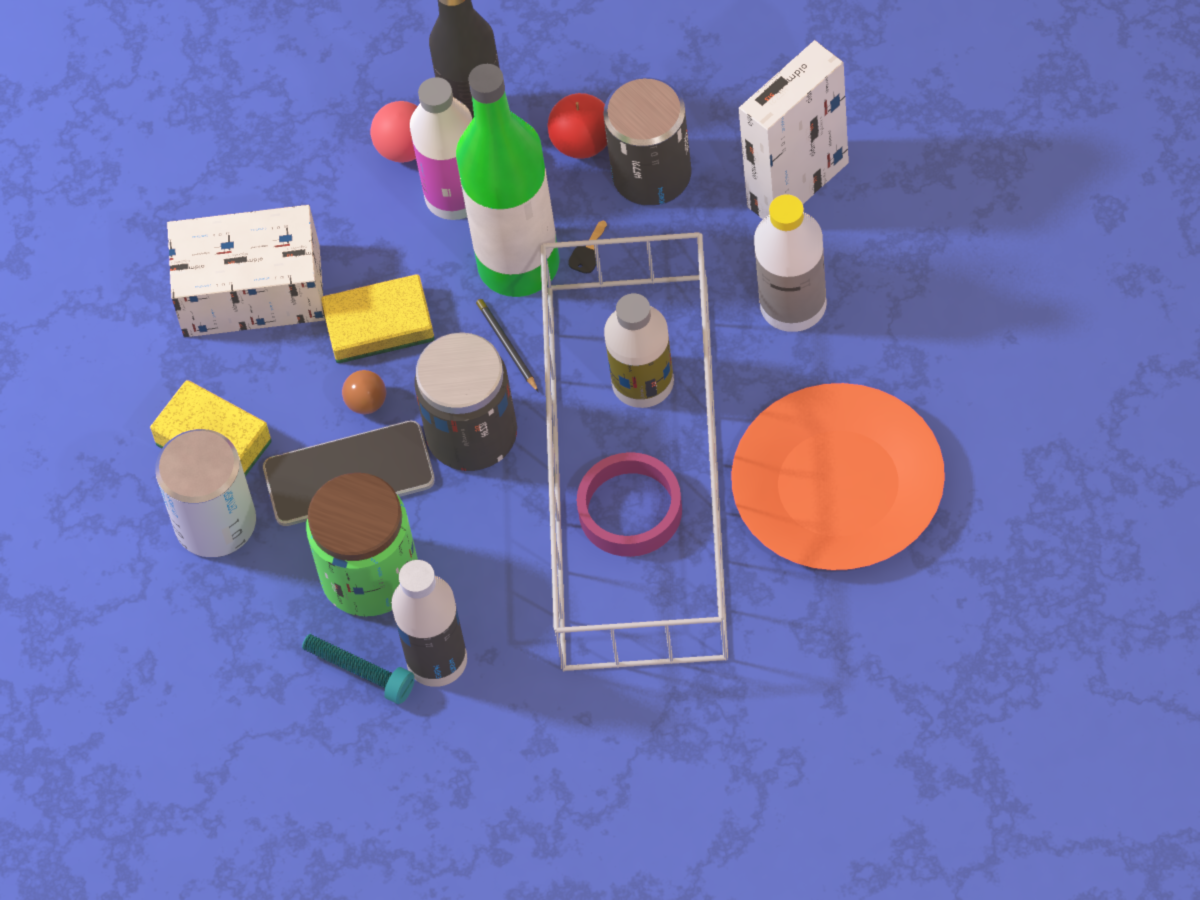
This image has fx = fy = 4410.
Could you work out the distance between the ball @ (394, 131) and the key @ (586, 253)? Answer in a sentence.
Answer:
The estimated distance from the key @ (586, 253) to the ball @ (394, 131) is 0.21 meters.
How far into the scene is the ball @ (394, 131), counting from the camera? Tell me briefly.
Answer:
The scene depth at the ball @ (394, 131) is 4.07 meters.
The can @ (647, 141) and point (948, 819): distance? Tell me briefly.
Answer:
The can @ (647, 141) and point (948, 819) are 0.68 meters apart.
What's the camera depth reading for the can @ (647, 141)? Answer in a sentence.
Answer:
The distance between the lens and the can @ (647, 141) is 3.98 meters.
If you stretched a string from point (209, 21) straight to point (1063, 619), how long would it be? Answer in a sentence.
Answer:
The actual distance between point (209, 21) and point (1063, 619) is close to 1.03 meters.
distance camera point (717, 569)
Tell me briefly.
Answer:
The camera sees point (717, 569) at a depth of 3.79 meters.
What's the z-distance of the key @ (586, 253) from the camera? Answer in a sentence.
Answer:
The camera sees the key @ (586, 253) at a depth of 4.05 meters.
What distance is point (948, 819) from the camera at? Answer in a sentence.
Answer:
From the viewpoint of this photo, point (948, 819) is 3.75 meters away.
